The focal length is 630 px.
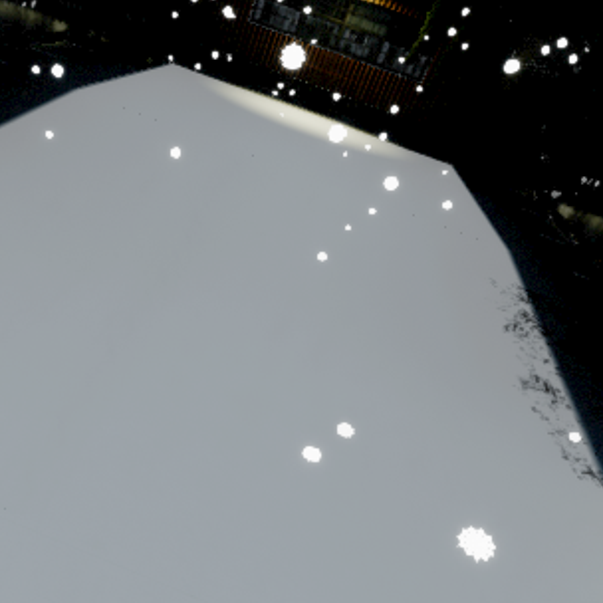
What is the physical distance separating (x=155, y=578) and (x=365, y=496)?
7.57 ft

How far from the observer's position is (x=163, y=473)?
5.17 metres

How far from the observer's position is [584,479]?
25.1 feet

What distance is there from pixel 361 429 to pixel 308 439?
734mm

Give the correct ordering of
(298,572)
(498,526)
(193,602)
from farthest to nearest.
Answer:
(498,526) > (298,572) > (193,602)

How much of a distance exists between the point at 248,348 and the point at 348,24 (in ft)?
50.7

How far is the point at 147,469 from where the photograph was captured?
16.8 feet

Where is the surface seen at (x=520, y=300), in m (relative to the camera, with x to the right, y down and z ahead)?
(3.53, 0.05, 11.60)

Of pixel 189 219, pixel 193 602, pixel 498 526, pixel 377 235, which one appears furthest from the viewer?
pixel 377 235

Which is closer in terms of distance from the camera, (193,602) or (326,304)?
(193,602)

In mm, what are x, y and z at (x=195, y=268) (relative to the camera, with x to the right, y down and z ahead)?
(-1437, -423, 8393)

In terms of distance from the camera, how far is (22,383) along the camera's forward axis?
5364 mm

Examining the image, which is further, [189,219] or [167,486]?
[189,219]

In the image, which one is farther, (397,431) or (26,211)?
(26,211)

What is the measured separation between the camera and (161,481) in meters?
5.09

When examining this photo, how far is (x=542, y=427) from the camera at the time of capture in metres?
8.27

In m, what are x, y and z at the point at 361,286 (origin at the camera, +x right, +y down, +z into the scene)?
(0.82, -0.18, 9.80)

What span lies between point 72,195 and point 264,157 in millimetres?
5320

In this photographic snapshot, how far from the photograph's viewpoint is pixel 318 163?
14678 mm

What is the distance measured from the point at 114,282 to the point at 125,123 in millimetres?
5866

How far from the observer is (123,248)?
26.7ft

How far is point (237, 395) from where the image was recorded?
6472 millimetres

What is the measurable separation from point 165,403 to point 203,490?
107 cm
